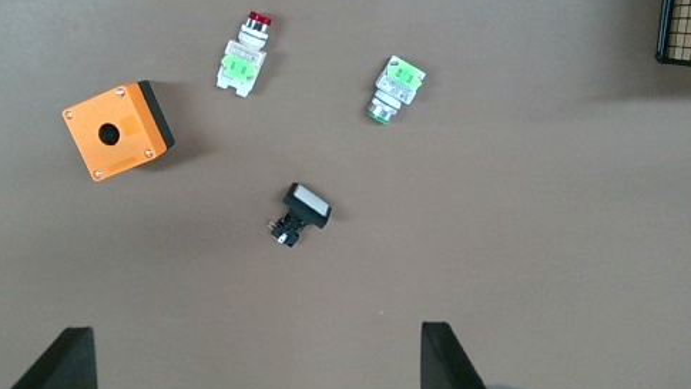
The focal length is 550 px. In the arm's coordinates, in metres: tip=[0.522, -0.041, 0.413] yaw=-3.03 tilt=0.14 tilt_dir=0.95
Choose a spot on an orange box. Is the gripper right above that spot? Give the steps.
Orange box: at (118, 128)
Going straight down, the gripper lands at: (323, 111)
Gap right in the picture ≈ -0.195 m
Gap up in the picture ≈ -0.004 m
Picture right, in the arm's axes = (cos(yaw), sin(yaw)) = (cos(-3.03), sin(-3.03)) = (-0.994, -0.111)
Picture up, in the arm's axes = (-sin(yaw), cos(yaw)) = (0.111, -0.994)
Move = gap right · picture right + gap up · picture up = -0.195 · (-0.994, -0.111) + (-0.004) · (0.111, -0.994) = (0.193, 0.026) m
Goal = tip + move = (0.522, -0.041) + (0.193, 0.026) = (0.715, -0.015) m
Length of the move = √(0.193² + 0.026²) = 0.195 m
Lined up (within 0.02 m)? 0.195 ≥ 0.02, so no
